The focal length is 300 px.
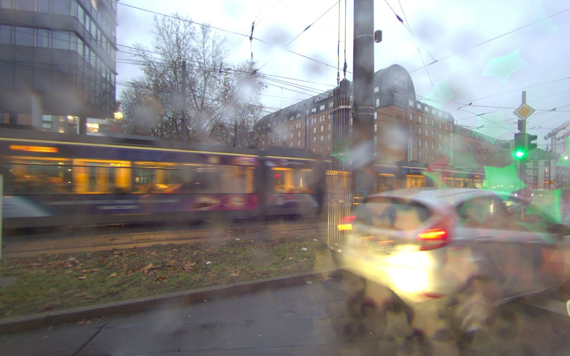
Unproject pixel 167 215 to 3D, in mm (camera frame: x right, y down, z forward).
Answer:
(-4582, 1405, 11929)

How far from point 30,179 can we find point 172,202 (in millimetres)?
4445

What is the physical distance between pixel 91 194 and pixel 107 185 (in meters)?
0.56

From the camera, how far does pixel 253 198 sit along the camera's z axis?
548 inches

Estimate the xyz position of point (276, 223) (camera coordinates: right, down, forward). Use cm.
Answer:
(-34, 179, 1237)

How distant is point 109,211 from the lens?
10.9 metres

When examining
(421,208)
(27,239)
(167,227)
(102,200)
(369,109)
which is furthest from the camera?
(167,227)

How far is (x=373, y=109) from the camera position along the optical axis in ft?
20.2

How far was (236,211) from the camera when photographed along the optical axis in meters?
13.4

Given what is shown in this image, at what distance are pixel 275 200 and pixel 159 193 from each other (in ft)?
17.1

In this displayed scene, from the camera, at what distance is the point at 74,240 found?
1026 cm

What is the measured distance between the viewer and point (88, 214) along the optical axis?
10.6m

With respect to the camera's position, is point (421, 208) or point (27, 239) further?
point (27, 239)

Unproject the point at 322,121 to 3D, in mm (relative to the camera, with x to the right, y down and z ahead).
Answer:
(763, -1105, 6208)

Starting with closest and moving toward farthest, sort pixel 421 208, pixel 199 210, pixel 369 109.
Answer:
pixel 421 208
pixel 369 109
pixel 199 210

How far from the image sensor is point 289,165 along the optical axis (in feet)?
48.4

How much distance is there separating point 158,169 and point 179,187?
3.40 ft

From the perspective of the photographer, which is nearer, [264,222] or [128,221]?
[128,221]

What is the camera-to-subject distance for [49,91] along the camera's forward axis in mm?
29758

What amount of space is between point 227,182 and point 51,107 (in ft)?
114

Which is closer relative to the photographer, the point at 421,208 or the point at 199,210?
the point at 421,208

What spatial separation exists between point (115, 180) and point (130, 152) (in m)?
1.12

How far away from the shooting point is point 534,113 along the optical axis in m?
9.83
